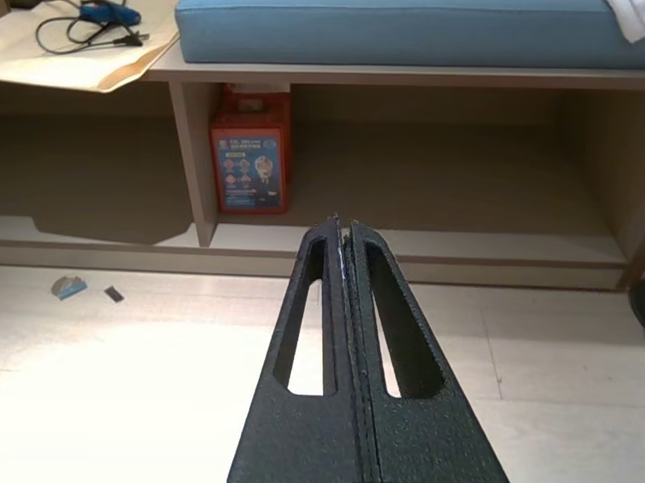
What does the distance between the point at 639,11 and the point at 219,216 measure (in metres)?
0.764

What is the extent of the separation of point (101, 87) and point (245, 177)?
13.74 inches

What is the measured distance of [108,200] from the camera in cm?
110.1

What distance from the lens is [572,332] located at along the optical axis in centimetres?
96.3

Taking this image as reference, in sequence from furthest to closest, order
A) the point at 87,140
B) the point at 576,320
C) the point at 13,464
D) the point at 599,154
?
1. the point at 87,140
2. the point at 599,154
3. the point at 576,320
4. the point at 13,464

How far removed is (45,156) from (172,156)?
0.305 meters

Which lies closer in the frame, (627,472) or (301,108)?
(627,472)

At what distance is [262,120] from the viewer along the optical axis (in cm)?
98.9

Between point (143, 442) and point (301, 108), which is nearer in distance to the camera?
point (143, 442)

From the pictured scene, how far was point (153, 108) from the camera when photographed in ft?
4.410

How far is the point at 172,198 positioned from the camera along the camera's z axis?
111.1 centimetres

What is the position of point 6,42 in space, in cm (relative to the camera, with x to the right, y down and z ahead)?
(-49.7, -31.4, 80.8)

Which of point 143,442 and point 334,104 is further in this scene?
point 334,104

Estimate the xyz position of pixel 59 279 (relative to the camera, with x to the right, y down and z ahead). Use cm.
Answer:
(-53.2, 7.7, 103.1)

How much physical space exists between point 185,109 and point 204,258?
0.315 m

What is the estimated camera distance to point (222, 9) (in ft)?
2.446

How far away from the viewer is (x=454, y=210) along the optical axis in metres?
1.096

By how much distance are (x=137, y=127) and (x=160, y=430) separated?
80.4cm

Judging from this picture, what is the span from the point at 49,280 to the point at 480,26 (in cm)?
90.4

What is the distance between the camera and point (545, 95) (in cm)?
127.9

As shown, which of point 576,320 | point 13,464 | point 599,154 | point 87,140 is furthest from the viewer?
point 87,140

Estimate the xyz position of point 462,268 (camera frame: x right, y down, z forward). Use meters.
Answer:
(0.265, 0.051, 1.011)

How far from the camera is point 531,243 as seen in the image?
3.365 ft
